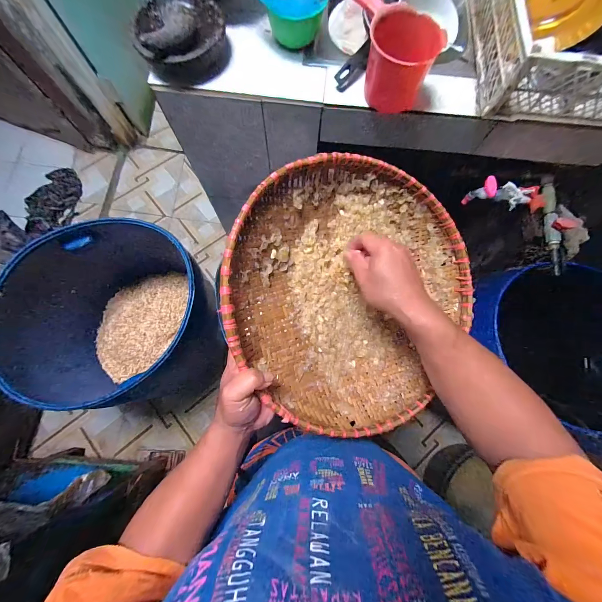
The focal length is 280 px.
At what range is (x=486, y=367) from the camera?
0.310 metres

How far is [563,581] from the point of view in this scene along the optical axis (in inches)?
7.63

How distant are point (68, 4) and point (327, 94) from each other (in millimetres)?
1241

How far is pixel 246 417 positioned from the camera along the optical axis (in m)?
0.313

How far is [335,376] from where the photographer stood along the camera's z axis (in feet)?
1.398

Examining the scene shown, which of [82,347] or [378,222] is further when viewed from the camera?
[82,347]

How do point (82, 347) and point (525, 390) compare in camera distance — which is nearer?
point (525, 390)

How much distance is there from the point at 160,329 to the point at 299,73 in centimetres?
102.5

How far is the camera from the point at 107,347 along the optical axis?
1.168 meters

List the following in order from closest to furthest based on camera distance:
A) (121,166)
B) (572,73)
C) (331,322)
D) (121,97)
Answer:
1. (331,322)
2. (572,73)
3. (121,97)
4. (121,166)

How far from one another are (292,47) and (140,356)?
3.845 ft

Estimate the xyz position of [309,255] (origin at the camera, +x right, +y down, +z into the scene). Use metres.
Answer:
(0.012, -0.068, 0.412)

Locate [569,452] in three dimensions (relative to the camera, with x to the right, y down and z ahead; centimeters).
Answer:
(26.6, 15.0, 27.3)

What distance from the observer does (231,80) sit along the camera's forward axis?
638 mm

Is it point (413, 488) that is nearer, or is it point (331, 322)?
point (413, 488)

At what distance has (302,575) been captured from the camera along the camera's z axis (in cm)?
20.1

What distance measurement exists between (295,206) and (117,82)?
160.1 cm

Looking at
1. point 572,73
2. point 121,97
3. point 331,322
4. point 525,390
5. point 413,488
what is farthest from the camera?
point 121,97

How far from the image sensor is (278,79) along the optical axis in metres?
0.643

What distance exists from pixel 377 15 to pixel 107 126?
1.501 metres

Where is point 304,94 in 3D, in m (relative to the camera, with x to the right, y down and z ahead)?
(0.008, -0.475, 0.634)

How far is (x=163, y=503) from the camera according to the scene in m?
0.311

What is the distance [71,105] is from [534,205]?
1928mm
